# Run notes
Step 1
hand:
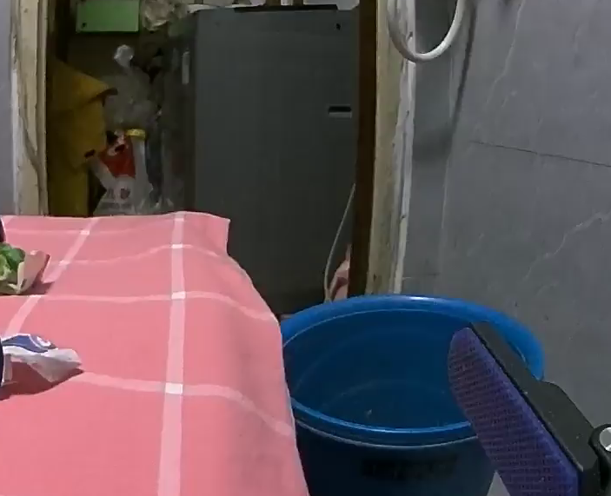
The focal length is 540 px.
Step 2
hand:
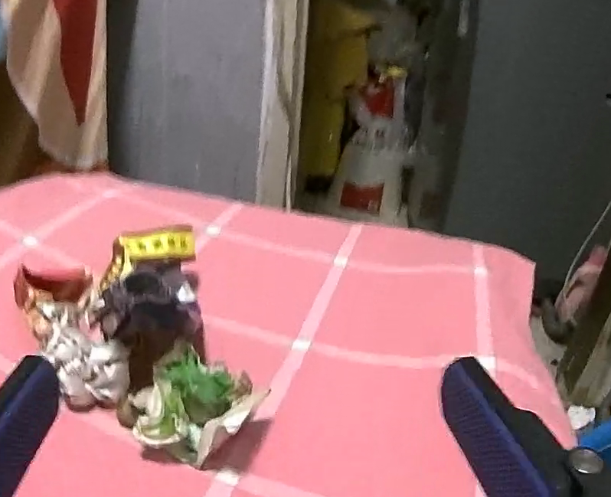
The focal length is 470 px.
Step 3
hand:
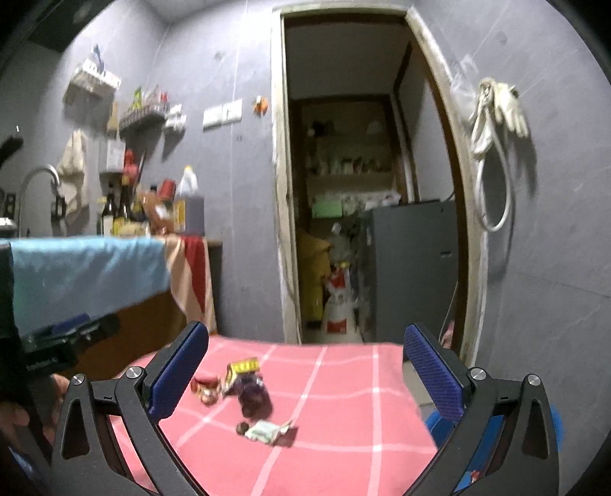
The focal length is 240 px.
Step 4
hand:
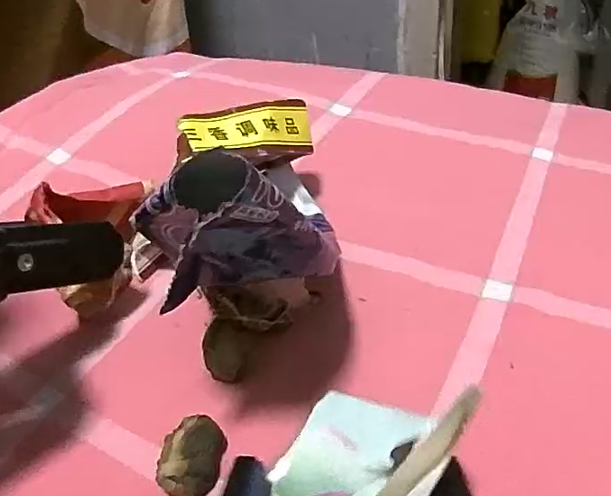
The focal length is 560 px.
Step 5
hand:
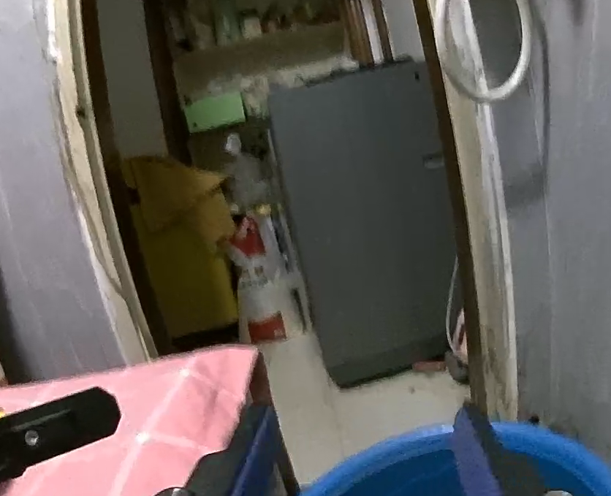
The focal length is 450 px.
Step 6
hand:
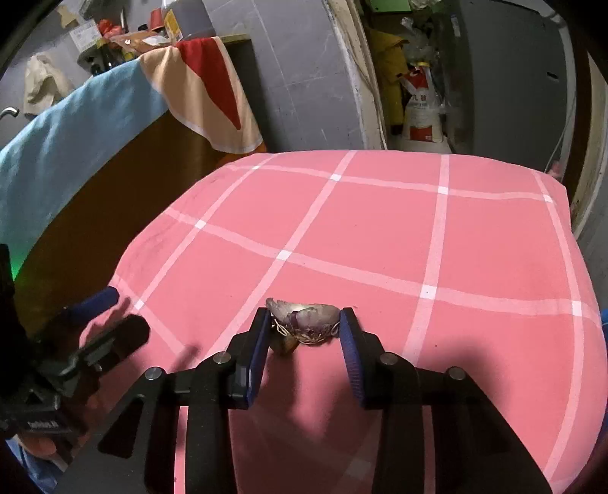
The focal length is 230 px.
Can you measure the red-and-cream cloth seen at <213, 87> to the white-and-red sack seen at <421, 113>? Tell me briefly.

Just about 123.6 cm.

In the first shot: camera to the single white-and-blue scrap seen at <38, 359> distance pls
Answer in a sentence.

It's roughly 25.4 cm from the lens.

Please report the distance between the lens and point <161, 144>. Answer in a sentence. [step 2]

Its depth is about 73.5 cm.

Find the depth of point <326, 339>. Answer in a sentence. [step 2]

The depth is 27.3 cm.

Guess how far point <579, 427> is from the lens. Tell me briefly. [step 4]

Maybe 12.5 cm.

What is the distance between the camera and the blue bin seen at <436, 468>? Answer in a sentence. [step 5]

That's 36.2 cm.

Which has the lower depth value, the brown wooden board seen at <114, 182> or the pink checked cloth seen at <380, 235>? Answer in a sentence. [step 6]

It's the pink checked cloth.

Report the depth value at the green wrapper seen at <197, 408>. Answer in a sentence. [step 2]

I'd say 18.1 cm.

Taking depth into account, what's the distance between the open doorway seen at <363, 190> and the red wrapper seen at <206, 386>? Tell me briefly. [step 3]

About 196.4 cm apart.

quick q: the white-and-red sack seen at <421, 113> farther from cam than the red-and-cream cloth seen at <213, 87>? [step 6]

Yes.

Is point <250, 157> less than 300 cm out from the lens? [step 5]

Yes.

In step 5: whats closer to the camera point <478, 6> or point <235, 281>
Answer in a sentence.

Point <478, 6> is closest.

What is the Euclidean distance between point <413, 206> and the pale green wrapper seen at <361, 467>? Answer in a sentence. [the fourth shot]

I get 12.3 cm.

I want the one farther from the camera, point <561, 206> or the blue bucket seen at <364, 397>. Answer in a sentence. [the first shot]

The more distant is point <561, 206>.

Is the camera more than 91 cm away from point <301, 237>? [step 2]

No.

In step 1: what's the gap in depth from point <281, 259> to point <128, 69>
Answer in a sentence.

It's 29.4 cm deeper.

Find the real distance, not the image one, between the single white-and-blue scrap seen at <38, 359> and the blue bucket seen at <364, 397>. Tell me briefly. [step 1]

Just about 45.0 cm.

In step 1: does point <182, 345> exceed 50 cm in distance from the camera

No.

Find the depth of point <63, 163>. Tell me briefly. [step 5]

73.7 cm.

